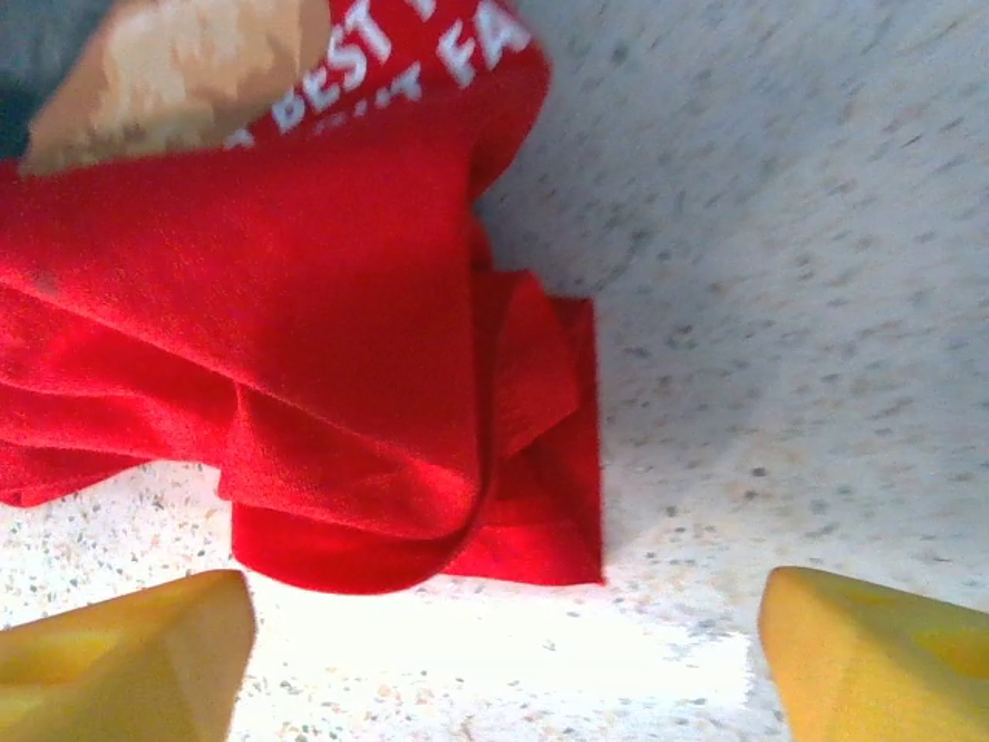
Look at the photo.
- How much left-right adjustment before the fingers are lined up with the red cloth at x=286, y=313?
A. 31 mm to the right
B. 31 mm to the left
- B
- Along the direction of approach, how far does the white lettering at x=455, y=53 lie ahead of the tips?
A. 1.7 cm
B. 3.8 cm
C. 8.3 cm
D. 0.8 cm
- B
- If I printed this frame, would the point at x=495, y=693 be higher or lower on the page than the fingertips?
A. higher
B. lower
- B
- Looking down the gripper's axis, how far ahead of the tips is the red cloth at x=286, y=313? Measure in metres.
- 0.012 m
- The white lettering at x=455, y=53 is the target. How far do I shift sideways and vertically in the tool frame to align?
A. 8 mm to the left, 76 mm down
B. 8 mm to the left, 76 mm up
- B
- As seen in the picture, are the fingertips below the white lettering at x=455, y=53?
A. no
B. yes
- B
